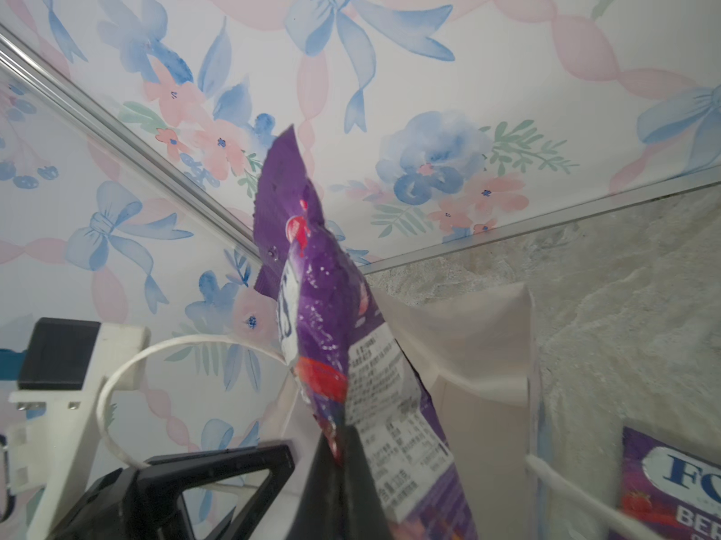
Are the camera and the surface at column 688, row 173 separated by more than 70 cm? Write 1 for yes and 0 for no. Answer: 0
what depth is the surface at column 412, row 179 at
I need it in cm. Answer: It's 47.6 cm away.
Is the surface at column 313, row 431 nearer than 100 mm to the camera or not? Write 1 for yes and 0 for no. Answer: 0
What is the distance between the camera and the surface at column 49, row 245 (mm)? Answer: Somewhere near 389 mm.
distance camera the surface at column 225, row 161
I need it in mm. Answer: It's 503 mm away.
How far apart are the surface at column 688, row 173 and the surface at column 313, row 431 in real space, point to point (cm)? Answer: Around 51.2 cm, point to point.
